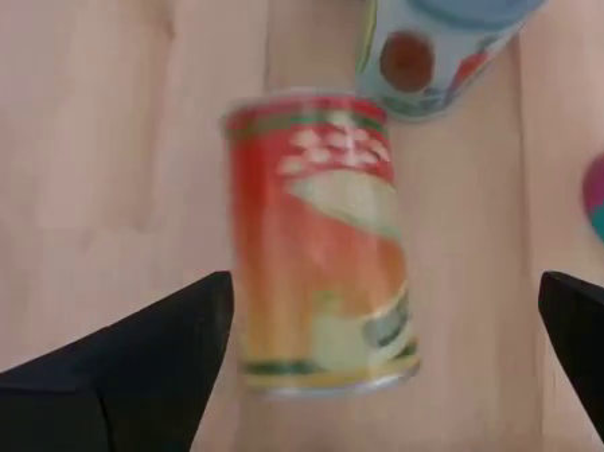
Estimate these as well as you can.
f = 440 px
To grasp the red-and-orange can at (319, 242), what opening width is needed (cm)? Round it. 5 cm
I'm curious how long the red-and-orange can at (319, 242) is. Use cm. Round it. 9 cm
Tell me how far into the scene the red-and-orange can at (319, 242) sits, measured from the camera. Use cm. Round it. 14 cm
